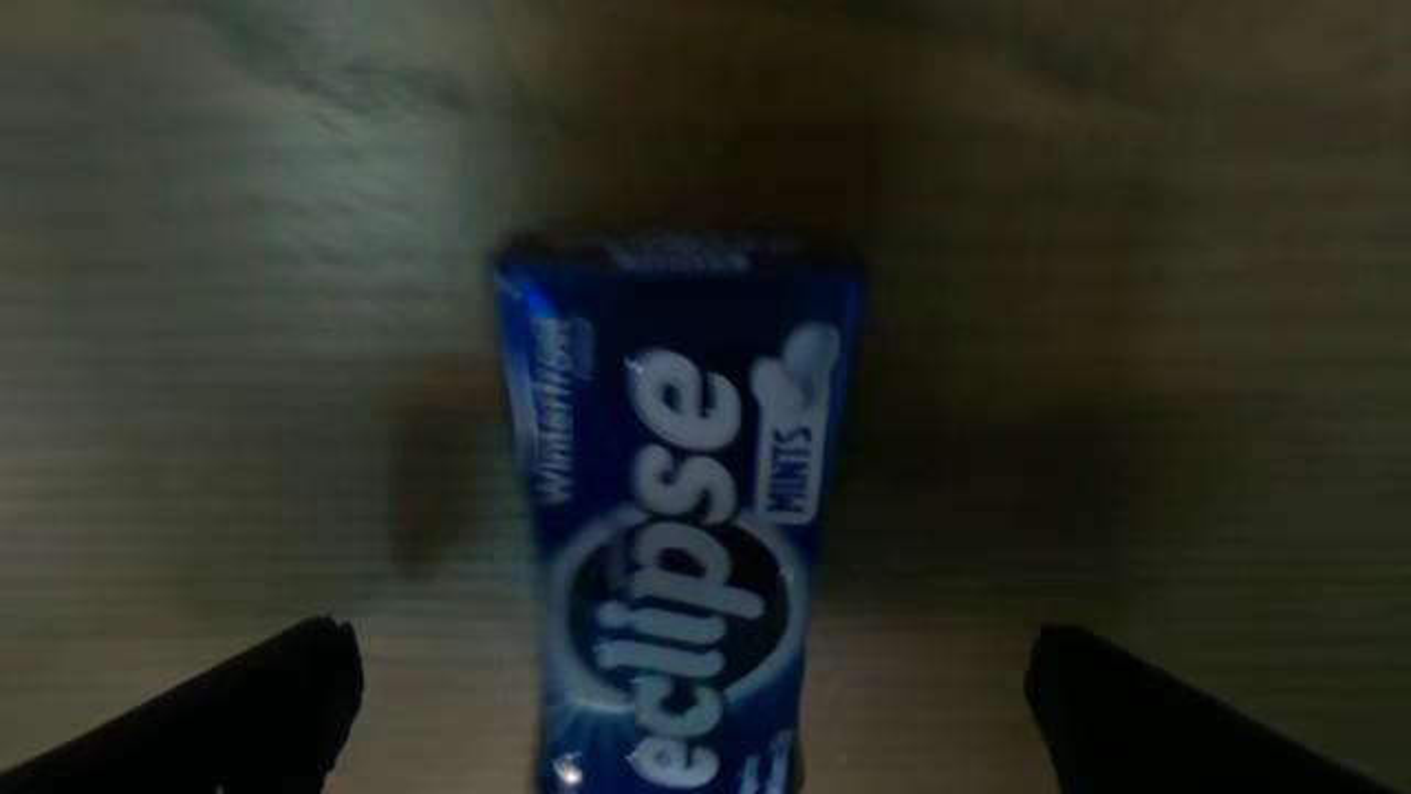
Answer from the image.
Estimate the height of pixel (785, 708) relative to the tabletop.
0.022 m
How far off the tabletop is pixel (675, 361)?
0.023 m
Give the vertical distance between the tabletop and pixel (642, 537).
0.024 m
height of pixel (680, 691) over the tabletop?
0.024 m
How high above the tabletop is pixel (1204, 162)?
0.000 m
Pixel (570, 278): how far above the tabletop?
0.022 m
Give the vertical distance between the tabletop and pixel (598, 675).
0.024 m
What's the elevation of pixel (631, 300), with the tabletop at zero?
0.023 m
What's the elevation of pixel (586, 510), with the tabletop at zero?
0.024 m
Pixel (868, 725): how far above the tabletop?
0.000 m
